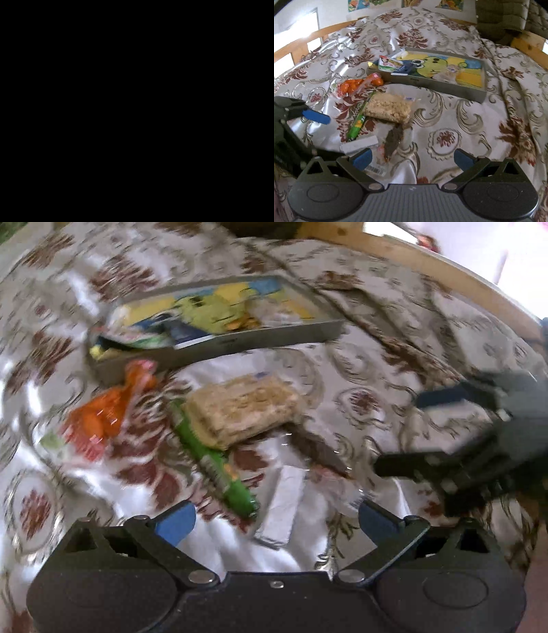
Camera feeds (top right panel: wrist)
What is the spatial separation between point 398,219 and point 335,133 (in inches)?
8.98

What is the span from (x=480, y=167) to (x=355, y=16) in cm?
143.5

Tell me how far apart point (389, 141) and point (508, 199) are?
0.671 ft

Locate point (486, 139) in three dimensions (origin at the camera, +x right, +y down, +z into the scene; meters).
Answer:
(0.142, 0.053, 0.206)

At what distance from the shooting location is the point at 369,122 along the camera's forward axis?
25.3 centimetres

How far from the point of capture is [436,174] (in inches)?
6.70

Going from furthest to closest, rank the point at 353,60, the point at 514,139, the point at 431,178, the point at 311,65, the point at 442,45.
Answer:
the point at 442,45
the point at 353,60
the point at 311,65
the point at 514,139
the point at 431,178

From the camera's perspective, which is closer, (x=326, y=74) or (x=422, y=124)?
(x=422, y=124)

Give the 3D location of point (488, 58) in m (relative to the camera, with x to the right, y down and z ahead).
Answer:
(0.325, -0.228, 0.441)

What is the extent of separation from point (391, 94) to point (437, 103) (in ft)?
0.346

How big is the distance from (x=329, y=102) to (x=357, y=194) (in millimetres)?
291

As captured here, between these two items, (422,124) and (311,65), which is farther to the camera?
(311,65)

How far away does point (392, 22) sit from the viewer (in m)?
0.606

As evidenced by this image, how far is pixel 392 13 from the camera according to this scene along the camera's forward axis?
652 mm

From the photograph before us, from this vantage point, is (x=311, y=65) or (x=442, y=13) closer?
(x=311, y=65)

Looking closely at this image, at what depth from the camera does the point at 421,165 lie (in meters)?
0.179

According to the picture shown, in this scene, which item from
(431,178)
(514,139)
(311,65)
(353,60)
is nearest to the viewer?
(431,178)

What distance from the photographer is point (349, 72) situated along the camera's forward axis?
1.260 ft

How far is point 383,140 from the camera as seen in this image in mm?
222

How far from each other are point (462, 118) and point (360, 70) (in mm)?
350

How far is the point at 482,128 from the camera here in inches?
8.72

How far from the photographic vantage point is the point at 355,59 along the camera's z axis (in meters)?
0.467

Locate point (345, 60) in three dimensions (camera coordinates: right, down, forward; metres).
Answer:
(-0.276, -0.220, 0.464)
